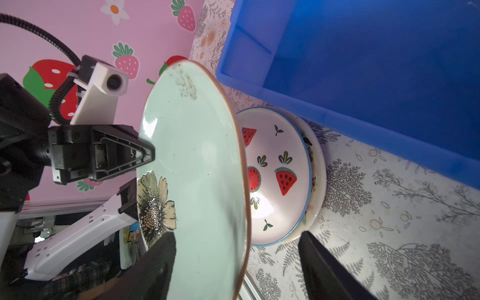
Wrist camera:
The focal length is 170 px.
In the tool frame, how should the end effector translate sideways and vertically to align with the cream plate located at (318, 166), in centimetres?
right by 10.5 / down by 3.0

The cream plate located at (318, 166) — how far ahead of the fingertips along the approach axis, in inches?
4.6

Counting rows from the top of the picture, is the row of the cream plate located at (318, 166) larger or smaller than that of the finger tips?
smaller

